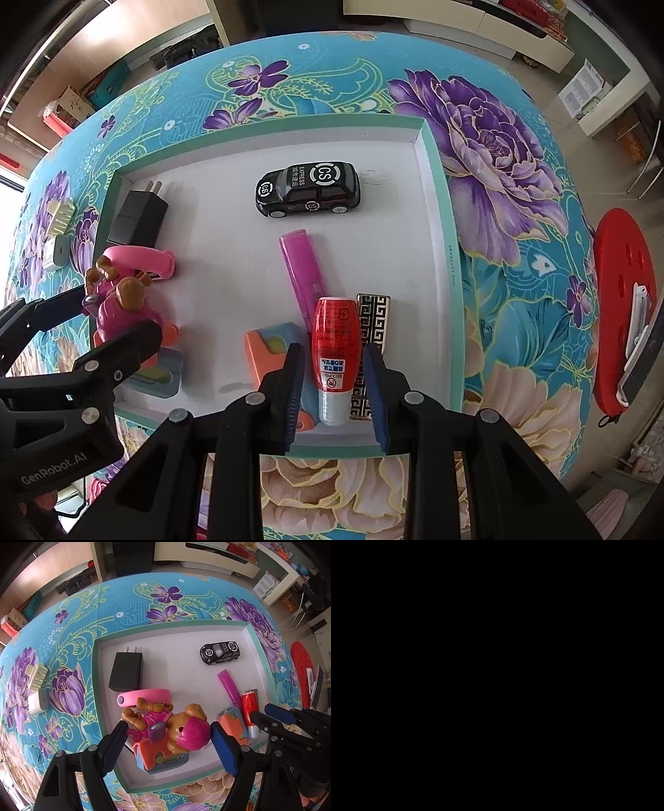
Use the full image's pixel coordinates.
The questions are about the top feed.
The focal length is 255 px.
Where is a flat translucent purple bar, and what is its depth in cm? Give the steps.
Pixel: (303, 270)
Edge pixels: (291, 284), (322, 275)
Size in the image = √((322 − 291)² + (284 − 275)²) = 32 px
Actual size ≈ 2.0 cm
Depth = focal length × actual size / size in the image = 255 × 2.0 / 32 = 15.9 cm
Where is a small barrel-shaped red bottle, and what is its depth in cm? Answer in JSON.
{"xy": [335, 341], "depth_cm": 13.2}
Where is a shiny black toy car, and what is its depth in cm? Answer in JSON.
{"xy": [309, 190], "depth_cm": 15.0}
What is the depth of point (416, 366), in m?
0.159
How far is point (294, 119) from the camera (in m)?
0.156
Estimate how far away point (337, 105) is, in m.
0.186
